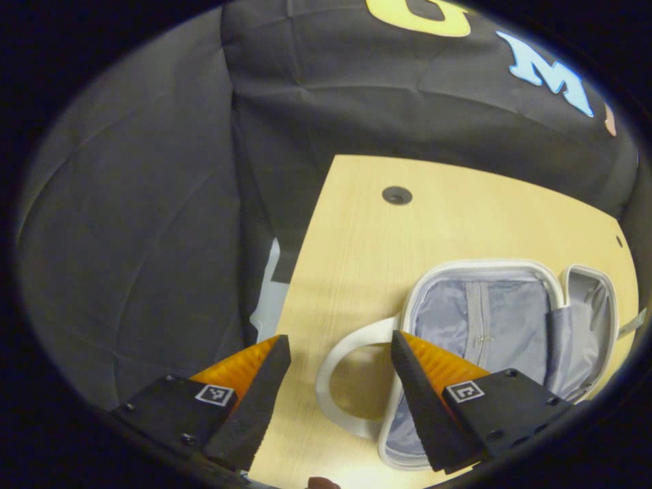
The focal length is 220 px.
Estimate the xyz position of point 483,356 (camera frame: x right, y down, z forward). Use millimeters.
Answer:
(207, 169, 195)

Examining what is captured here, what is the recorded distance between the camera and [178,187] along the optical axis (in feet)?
1.793

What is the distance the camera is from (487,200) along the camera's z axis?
449mm

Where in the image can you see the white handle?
(345, 380)

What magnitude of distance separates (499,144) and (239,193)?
1075 mm

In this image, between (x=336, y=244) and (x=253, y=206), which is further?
(x=253, y=206)

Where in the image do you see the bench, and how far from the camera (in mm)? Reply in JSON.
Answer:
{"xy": [447, 210], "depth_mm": 437}

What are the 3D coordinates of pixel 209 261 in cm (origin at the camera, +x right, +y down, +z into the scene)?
(-43.8, 7.1, 73.1)

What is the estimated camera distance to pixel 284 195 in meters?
1.056

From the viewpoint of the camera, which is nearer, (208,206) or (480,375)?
(480,375)

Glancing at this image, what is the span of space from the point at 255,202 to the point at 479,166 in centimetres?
103.4

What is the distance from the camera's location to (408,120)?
570mm

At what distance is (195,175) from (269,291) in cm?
90.3

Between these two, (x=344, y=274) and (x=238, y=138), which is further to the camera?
(x=238, y=138)

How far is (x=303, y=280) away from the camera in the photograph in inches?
13.86

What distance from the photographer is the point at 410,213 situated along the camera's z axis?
43.5 centimetres

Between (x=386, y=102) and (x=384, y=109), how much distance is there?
0.108 feet

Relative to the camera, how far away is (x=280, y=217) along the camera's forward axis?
1.214 meters

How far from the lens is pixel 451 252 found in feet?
1.217

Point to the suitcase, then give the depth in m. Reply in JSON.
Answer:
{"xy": [501, 326], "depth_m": 0.214}
